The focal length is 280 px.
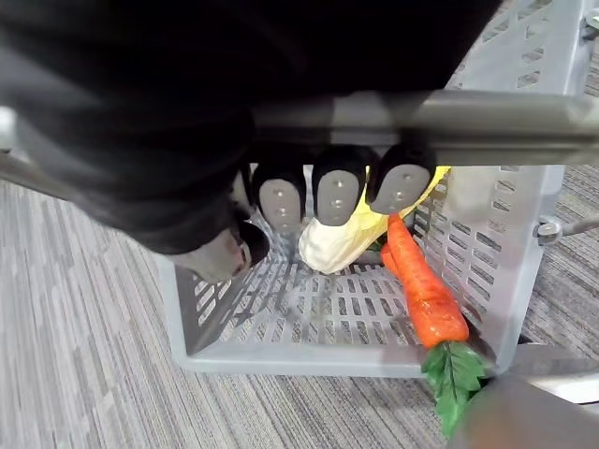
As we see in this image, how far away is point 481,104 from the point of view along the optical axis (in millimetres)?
84

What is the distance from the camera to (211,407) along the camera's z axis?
611 millimetres

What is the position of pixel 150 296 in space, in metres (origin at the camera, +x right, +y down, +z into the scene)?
(-0.408, 0.177, 0.815)

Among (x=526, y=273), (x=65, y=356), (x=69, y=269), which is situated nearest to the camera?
(x=526, y=273)

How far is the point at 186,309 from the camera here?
0.758 ft

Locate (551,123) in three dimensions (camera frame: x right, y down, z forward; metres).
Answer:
(0.078, -0.034, 0.084)

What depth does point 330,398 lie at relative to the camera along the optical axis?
0.526 m

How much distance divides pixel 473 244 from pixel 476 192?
1.71 inches

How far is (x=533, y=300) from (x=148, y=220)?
0.568m

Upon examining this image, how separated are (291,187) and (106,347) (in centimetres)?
95.5

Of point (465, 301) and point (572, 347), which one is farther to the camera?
point (572, 347)

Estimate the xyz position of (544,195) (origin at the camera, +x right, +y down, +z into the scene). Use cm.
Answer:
(14.8, -2.3, 16.5)

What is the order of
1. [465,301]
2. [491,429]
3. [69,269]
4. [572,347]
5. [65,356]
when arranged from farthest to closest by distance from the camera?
[69,269] > [65,356] > [572,347] > [465,301] > [491,429]

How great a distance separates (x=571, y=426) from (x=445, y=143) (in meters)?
0.176

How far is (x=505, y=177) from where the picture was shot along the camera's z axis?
0.645 ft

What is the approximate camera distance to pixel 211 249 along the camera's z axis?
8.1cm

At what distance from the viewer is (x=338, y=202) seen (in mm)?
94

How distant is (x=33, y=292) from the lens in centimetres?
104.0

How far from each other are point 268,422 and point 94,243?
0.865 metres

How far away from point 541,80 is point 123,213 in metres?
0.234

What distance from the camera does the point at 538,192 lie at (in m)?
0.167

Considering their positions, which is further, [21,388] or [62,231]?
[62,231]

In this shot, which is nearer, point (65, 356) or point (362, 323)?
point (362, 323)
